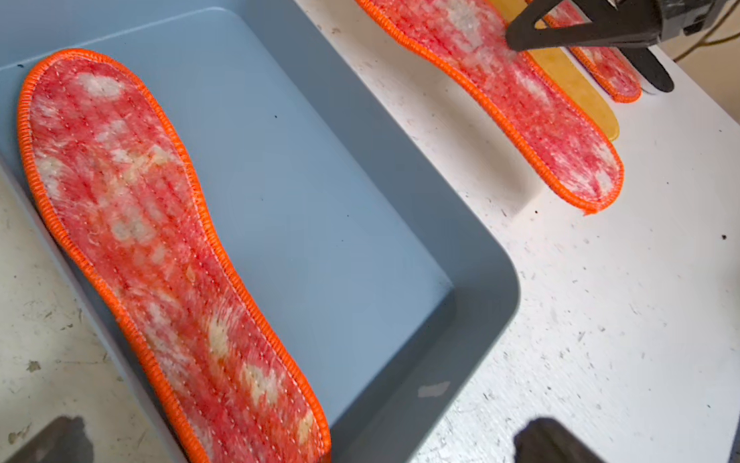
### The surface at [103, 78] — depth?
The camera is 21.7cm from the surface at [103, 78].

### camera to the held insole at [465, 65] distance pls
It's about 29.8cm away.

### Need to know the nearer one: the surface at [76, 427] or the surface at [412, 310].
That's the surface at [76, 427].

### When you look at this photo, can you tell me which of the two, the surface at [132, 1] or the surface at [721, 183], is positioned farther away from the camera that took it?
The surface at [721, 183] is further.

